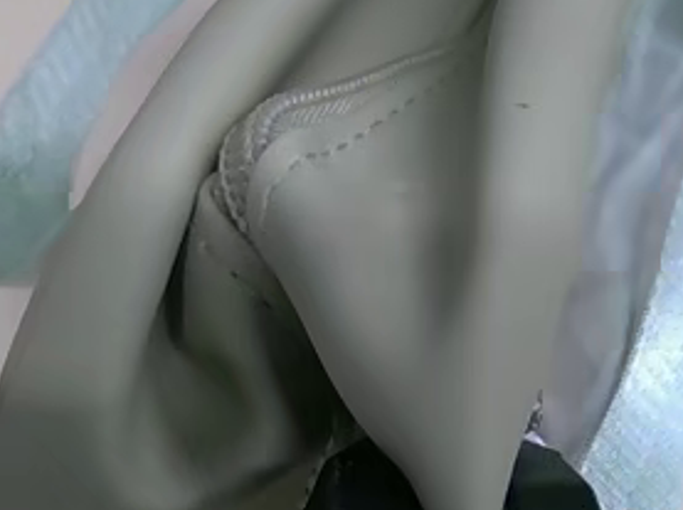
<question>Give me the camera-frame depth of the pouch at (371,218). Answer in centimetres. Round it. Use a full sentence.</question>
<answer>From the viewpoint of this photo, the pouch at (371,218) is 8 cm away.</answer>
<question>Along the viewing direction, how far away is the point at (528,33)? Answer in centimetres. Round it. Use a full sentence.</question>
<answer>Looking through the camera, the point at (528,33) is about 8 cm away.</answer>
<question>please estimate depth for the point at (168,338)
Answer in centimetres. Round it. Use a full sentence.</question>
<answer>The z-distance from the camera to the point at (168,338) is 9 cm.</answer>
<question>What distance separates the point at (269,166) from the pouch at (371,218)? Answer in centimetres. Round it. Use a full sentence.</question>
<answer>In the real scene, the point at (269,166) and the pouch at (371,218) are separated by 1 cm, point to point.</answer>
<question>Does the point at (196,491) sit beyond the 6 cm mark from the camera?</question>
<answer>Yes.</answer>
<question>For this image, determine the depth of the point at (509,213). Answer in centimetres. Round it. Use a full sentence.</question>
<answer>Seen from the camera, the point at (509,213) lies at a depth of 7 cm.</answer>
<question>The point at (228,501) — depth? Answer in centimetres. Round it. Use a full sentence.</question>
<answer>The camera is separated from the point at (228,501) by 9 cm.</answer>
